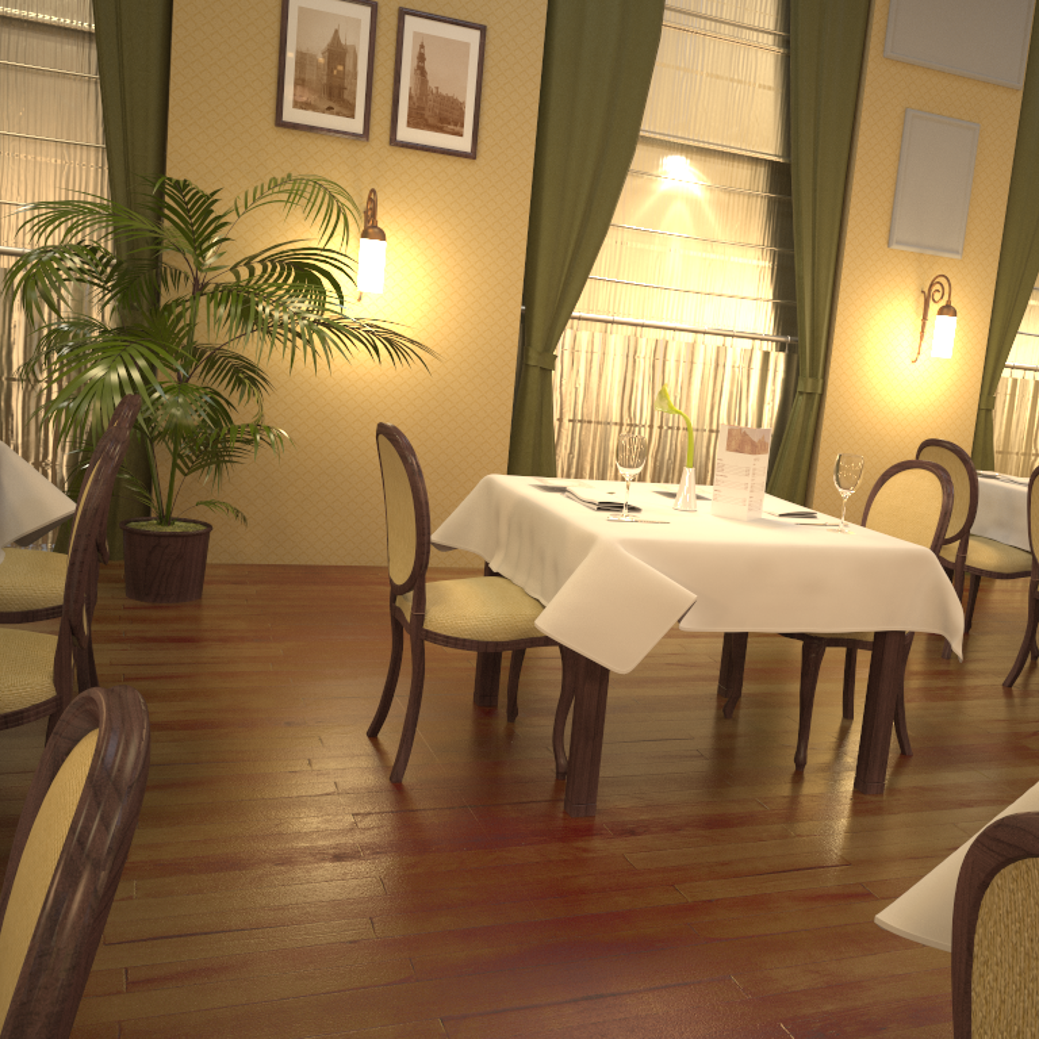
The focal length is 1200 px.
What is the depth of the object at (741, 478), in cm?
355.9
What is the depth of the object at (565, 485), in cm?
378.5
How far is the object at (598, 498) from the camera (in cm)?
355.8
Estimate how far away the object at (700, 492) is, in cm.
394.9
